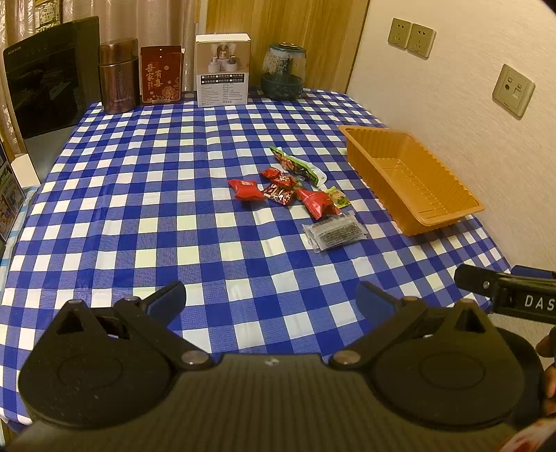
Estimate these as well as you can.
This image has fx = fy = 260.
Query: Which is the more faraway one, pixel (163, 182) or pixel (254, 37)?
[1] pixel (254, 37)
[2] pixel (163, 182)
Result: [1]
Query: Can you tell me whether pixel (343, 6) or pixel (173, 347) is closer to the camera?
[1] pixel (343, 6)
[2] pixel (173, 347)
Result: [2]
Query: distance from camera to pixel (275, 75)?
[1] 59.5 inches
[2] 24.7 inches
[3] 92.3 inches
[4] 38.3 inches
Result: [2]
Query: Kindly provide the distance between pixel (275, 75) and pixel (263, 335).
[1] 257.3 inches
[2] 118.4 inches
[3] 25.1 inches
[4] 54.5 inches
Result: [3]
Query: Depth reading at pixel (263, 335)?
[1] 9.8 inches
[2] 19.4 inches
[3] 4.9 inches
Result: [1]
